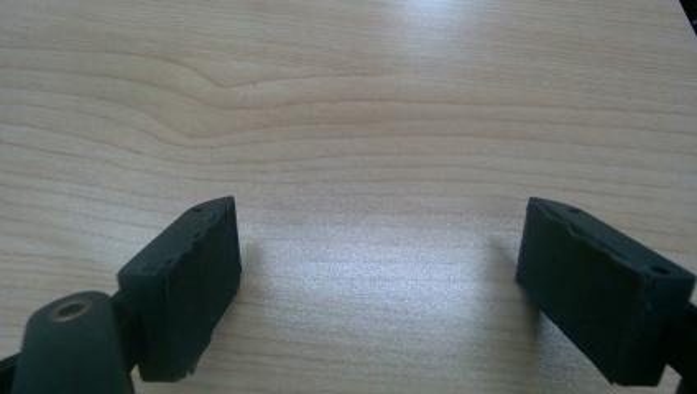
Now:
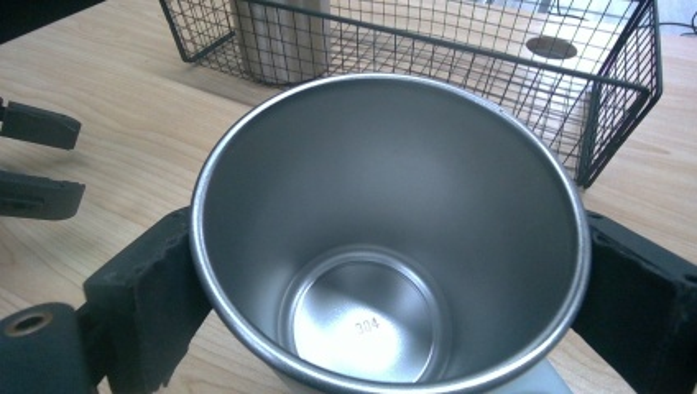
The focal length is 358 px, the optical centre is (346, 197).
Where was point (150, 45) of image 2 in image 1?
out of view
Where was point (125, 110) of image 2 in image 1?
out of view
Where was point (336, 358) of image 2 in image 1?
out of view
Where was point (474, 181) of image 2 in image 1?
out of view
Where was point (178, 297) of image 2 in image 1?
on the gripper
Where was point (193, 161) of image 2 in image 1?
out of view
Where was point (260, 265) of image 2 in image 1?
out of view
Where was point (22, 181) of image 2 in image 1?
out of view
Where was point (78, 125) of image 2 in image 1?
out of view
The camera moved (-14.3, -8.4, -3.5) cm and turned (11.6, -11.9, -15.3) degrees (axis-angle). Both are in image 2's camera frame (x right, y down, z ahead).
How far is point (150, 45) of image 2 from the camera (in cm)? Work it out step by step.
Same point in image 1: out of view, so can't triangulate
Estimated depth ≈ 39.3 cm
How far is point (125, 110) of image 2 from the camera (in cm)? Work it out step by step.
Same point in image 1: out of view, so can't triangulate
Estimated depth ≈ 31.6 cm
